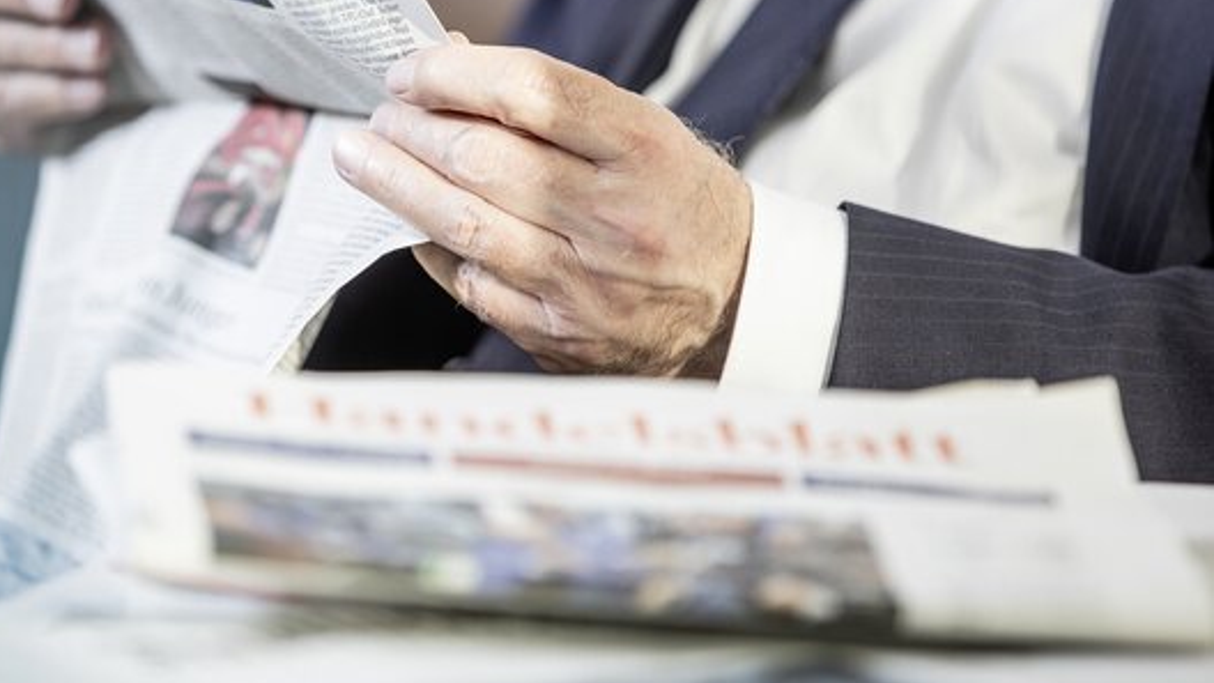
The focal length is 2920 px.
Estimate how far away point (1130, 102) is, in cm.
115.3
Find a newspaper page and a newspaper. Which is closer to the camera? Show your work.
Newspaper page: pixel (663, 504), depth ≈ 74.7 cm
Newspaper: pixel (148, 293), depth ≈ 112.5 cm
Depths: 74.7 < 112.5
Closer: newspaper page
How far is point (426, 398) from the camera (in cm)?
77.9
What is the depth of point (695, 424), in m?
0.78
